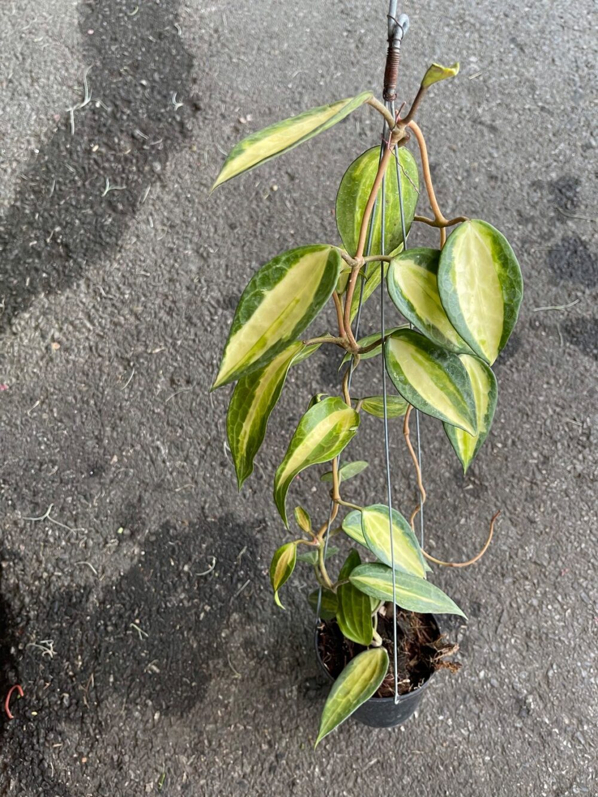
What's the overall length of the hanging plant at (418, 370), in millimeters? Around 482 mm long.
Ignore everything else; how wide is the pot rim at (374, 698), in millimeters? Around 100 mm, I'd say.
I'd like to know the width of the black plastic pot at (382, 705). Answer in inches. About 4.6 in across.
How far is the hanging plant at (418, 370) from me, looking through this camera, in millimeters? Close to 590 mm.
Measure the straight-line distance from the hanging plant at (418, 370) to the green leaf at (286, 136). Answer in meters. Looks like 0.173 m.
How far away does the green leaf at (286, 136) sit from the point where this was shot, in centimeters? Roughly 51.3 cm from the viewpoint.
